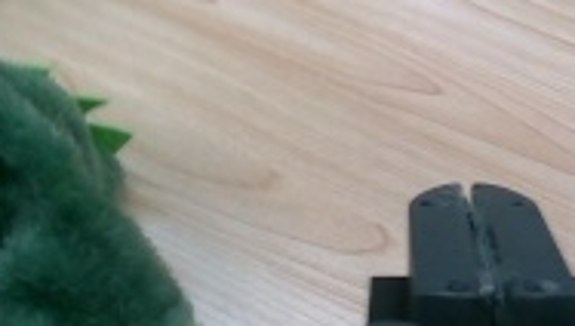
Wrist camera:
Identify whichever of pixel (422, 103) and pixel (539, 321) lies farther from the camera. Pixel (422, 103)
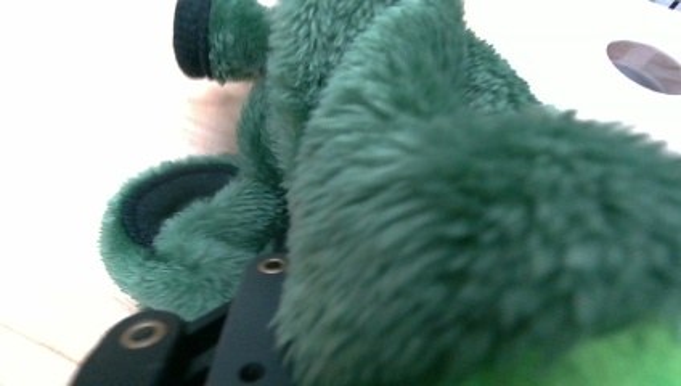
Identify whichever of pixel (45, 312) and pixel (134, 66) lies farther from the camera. Pixel (134, 66)
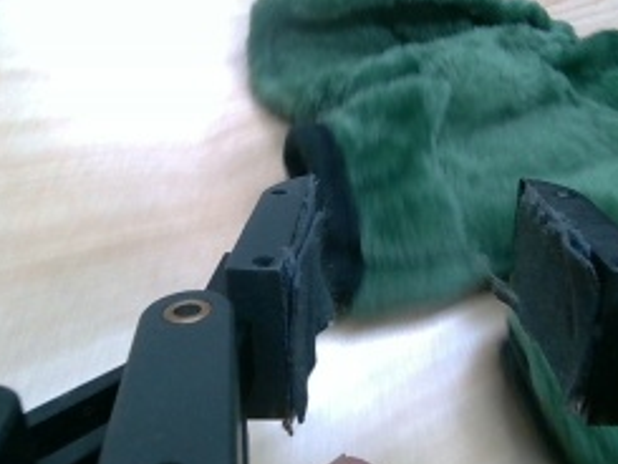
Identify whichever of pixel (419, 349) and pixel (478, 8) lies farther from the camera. Pixel (478, 8)
